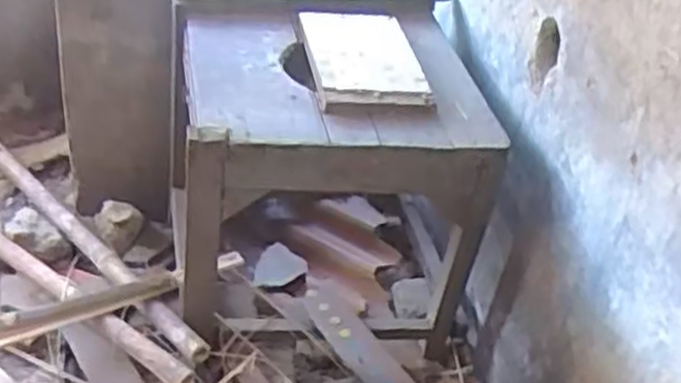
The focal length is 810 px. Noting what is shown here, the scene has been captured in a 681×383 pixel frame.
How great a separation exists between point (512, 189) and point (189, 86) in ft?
1.636

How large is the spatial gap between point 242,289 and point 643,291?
2.144ft

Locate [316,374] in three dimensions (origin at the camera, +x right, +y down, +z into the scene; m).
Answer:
(-0.038, 0.283, 1.254)

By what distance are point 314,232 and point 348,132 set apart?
0.466 m

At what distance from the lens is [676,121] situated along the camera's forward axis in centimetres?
82.8

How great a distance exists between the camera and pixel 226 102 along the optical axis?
108.0cm

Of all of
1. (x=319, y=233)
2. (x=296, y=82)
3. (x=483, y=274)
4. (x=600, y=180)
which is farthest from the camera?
(x=319, y=233)

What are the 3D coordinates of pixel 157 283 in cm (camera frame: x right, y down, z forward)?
(-27.7, 13.9, 122.4)

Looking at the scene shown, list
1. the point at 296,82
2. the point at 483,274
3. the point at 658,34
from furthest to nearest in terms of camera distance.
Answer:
the point at 483,274 → the point at 296,82 → the point at 658,34

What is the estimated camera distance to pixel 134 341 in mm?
1168

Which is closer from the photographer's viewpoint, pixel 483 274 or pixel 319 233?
pixel 483 274

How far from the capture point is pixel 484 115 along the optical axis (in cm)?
112.5

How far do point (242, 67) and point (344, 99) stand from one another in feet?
0.508

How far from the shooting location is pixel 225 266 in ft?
4.231

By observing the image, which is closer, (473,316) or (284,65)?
(284,65)

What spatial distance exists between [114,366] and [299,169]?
17.08 inches

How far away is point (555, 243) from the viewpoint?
3.458ft

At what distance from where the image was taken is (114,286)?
1.242 meters

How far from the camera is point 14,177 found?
1474mm

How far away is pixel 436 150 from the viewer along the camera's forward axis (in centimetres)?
102.8

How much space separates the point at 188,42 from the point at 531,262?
0.594m

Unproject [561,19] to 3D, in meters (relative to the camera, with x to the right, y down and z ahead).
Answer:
(0.285, -0.222, 1.045)

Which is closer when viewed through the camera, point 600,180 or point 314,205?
point 600,180
